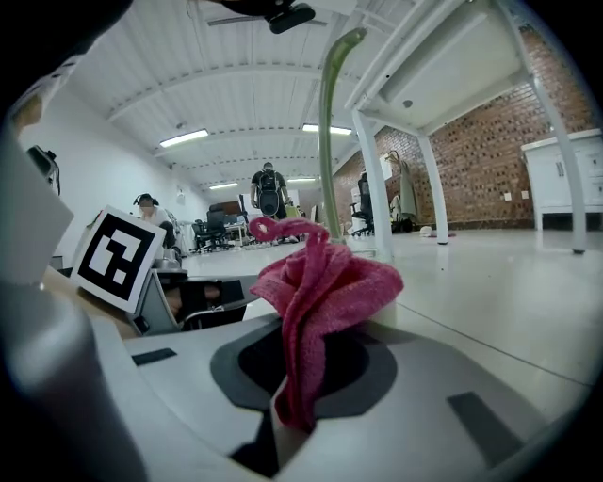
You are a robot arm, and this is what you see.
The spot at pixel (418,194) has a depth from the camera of 7 ft.
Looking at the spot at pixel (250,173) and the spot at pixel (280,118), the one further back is the spot at pixel (250,173).
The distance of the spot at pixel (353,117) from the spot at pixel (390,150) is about 10 ft.
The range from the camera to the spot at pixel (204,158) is 12 ft.
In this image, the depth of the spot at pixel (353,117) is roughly 2 ft.
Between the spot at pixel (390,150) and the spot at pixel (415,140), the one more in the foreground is the spot at pixel (415,140).
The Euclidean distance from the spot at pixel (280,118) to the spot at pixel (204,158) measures 9 ft.
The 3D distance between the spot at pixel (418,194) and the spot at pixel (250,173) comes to 19 ft.
